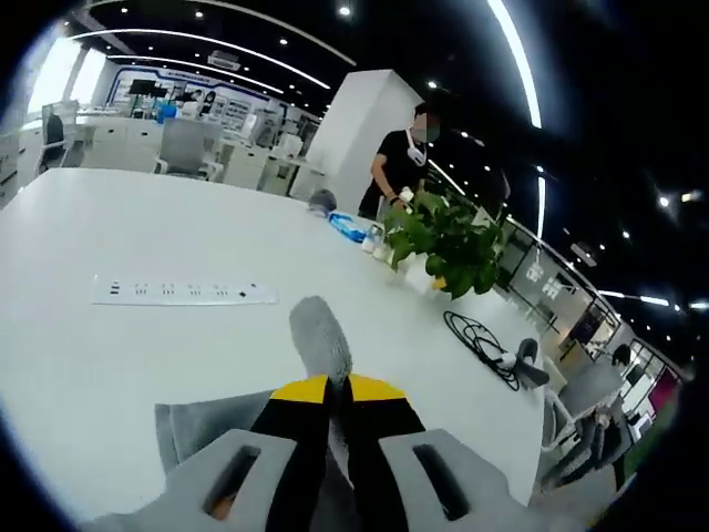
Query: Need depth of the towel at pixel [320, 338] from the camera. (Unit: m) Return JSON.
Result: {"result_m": 0.131}
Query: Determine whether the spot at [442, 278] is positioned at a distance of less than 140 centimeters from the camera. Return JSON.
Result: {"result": true}
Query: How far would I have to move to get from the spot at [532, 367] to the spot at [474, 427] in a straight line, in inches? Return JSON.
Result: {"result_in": 13.2}
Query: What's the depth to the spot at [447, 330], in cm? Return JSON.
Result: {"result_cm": 52.8}
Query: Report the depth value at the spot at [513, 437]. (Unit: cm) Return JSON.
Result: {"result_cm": 27.4}
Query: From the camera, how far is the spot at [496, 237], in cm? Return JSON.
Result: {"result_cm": 57.5}
